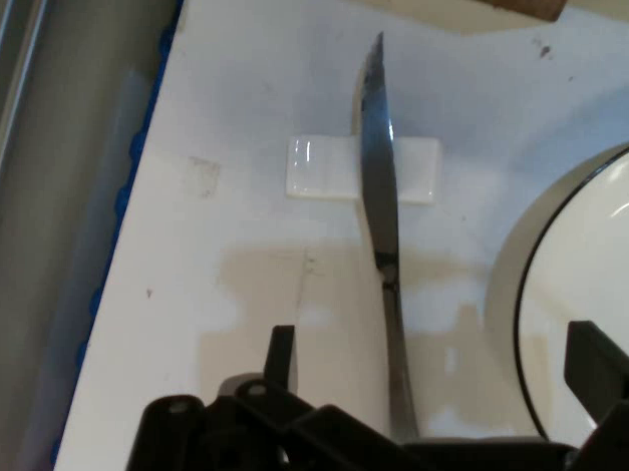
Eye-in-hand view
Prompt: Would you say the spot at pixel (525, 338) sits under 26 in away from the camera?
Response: Yep

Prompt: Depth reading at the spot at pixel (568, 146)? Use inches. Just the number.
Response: 11.2

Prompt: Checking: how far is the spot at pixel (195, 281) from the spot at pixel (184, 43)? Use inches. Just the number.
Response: 5.1

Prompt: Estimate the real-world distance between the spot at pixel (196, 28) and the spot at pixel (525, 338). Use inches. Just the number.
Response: 9.1

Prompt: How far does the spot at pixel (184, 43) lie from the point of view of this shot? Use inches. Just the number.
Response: 13.0

